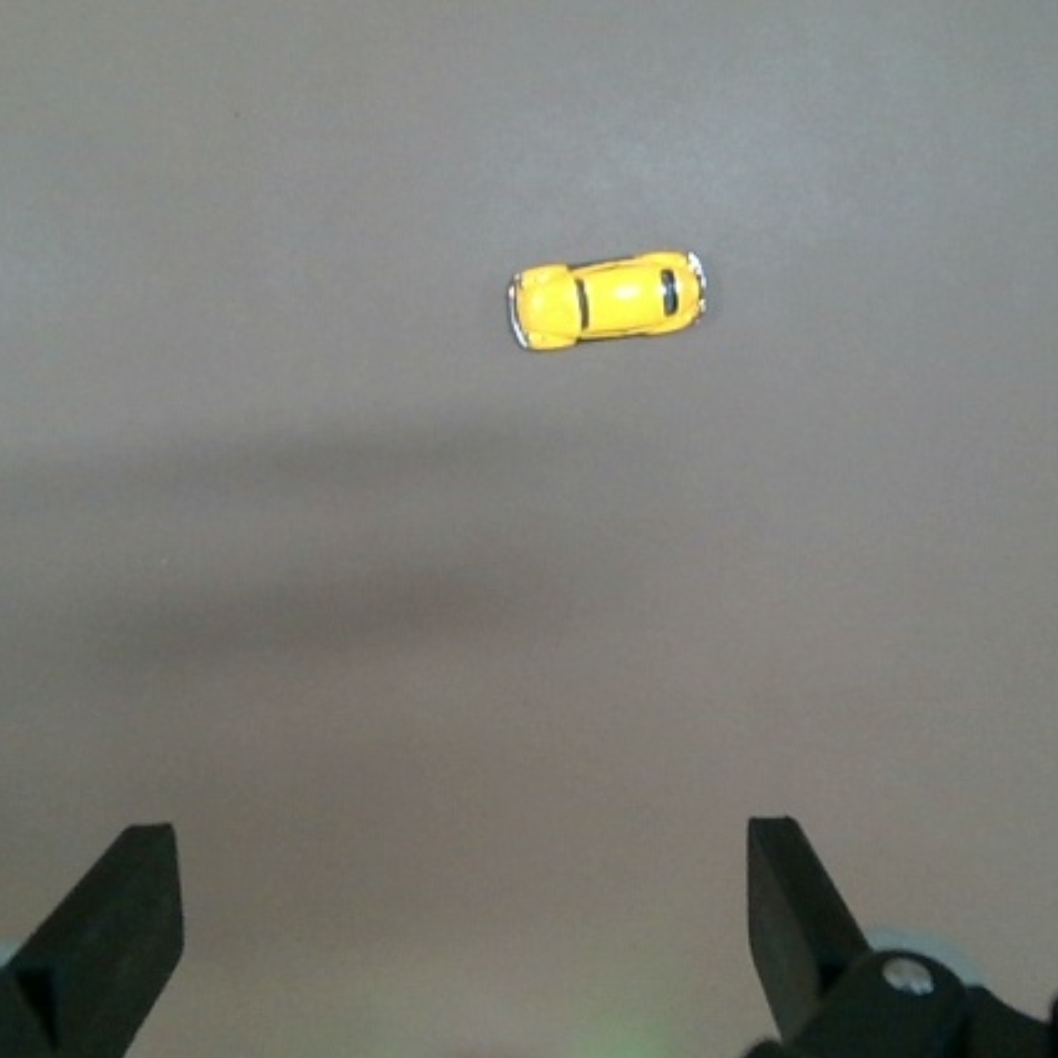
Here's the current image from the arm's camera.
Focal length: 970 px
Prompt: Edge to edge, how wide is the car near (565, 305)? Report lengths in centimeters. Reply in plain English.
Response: Measured across, the car near (565, 305) comes to 4.3 centimeters.

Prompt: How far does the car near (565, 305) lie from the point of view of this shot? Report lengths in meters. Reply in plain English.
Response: Along the camera's viewing axis, the car near (565, 305) is 0.541 meters out.

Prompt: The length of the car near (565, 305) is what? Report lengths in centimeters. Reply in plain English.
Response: Based on the photo, the length of the car near (565, 305) is estimated at 11.3 centimeters.

